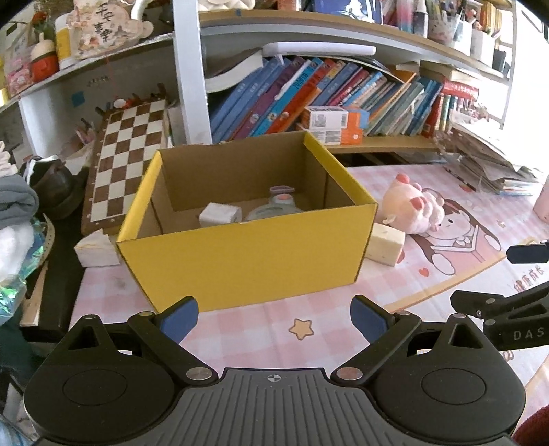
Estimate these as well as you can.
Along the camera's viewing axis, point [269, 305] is 0.281m out.
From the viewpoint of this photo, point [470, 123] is 0.562m away.
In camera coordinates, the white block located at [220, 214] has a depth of 0.362m.
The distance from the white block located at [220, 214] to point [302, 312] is 0.182m.
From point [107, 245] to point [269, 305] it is 0.239m.
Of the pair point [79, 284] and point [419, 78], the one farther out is point [419, 78].
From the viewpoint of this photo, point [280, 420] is 0.044m away.
